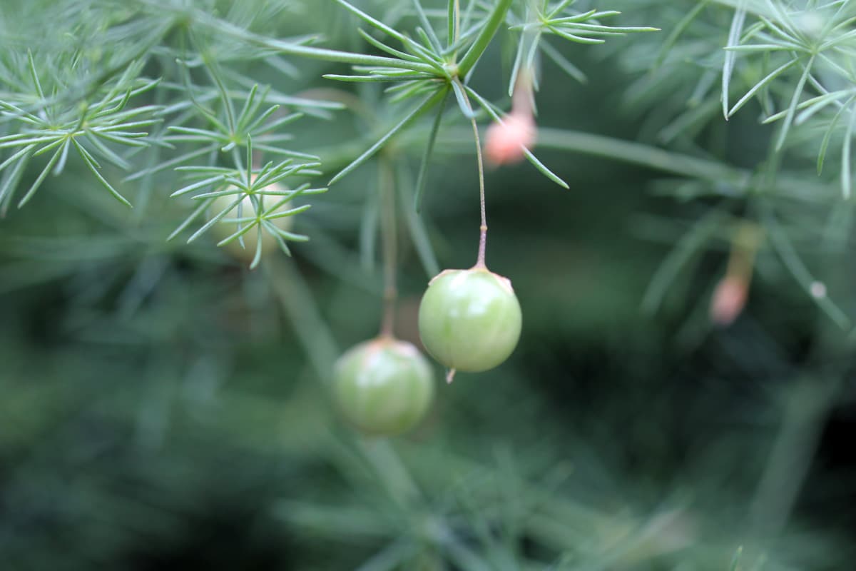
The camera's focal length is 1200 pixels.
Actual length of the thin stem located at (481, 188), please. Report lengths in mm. Approximately 13 mm.
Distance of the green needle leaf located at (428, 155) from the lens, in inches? Somewhere near 3.3 in.
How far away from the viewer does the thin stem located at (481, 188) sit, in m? It's 0.082 m away.
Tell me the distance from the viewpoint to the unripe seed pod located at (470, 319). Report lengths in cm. About 8.4 cm from the camera.
